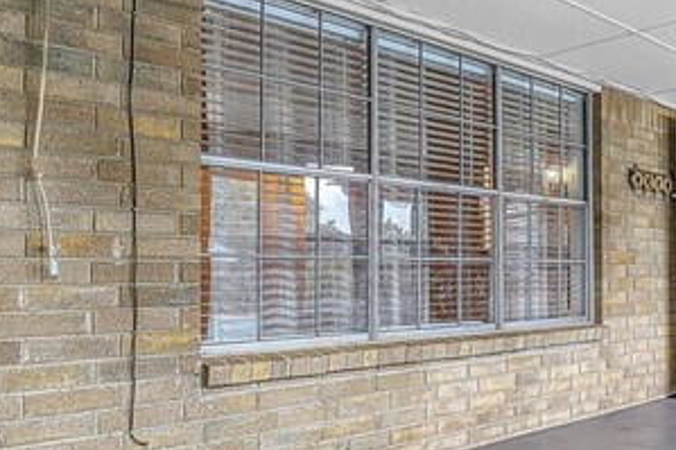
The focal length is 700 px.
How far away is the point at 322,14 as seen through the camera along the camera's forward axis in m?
3.70

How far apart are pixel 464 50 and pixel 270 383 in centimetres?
231

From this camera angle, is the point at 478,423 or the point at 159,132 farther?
the point at 478,423

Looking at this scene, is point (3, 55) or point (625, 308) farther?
point (625, 308)

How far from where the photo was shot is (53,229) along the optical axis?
281cm

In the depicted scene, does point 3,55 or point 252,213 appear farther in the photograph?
point 252,213

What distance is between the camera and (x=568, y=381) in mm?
4587

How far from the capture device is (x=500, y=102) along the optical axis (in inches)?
175

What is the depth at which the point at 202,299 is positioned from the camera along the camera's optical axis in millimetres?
3247

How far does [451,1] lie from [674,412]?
3337 mm

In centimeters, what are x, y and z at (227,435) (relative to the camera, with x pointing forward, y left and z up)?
(313, 47, -92)

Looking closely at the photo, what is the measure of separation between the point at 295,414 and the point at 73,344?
1.03m

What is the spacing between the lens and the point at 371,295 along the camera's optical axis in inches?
147

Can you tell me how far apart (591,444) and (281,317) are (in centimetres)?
204

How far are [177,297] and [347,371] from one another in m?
0.94

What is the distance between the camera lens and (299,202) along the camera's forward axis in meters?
3.55

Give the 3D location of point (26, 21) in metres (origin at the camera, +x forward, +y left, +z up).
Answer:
(2.83, 1.11, 0.74)

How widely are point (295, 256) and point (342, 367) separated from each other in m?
0.59

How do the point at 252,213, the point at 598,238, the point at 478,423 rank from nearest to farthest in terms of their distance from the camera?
the point at 252,213 → the point at 478,423 → the point at 598,238

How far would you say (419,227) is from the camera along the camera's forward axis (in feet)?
13.1

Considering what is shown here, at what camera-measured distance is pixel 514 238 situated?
4.50 m

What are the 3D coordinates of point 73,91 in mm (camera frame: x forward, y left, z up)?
(2903, 978, 500)

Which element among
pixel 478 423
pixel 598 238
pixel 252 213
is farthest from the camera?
pixel 598 238
